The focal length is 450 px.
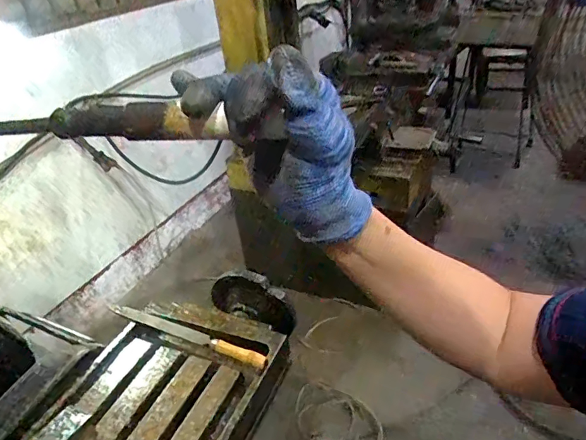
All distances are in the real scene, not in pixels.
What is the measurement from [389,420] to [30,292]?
53.67 inches

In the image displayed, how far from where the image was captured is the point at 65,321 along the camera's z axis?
5.957 feet

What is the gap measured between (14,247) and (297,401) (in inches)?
44.90

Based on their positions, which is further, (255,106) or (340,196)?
(340,196)

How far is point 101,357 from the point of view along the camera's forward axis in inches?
24.43

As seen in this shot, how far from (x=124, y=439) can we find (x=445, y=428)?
117.5 cm

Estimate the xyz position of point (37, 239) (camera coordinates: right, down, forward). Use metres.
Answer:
(-0.962, 0.074, 1.678)

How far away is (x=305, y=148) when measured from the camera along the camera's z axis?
0.254 meters

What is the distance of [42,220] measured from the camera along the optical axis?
66.12 inches

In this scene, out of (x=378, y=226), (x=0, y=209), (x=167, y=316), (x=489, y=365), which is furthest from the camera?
(x=0, y=209)

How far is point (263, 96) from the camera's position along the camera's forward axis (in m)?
0.239

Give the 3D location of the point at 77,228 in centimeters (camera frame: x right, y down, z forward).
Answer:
(-87.9, 3.6, 182.0)

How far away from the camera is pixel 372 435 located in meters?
1.415

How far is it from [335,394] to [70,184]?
125.6cm

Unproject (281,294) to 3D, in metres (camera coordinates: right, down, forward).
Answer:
(-0.019, 0.122, 0.733)

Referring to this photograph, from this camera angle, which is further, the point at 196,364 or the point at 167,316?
the point at 167,316

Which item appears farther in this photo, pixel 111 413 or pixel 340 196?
pixel 111 413

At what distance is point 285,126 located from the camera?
0.808 ft

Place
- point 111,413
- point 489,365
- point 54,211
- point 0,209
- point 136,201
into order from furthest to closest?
1. point 136,201
2. point 54,211
3. point 0,209
4. point 111,413
5. point 489,365

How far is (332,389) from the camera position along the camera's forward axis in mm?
1470

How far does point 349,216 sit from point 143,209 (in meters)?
1.968

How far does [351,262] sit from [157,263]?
6.832 ft

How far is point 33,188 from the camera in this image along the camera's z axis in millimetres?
1614
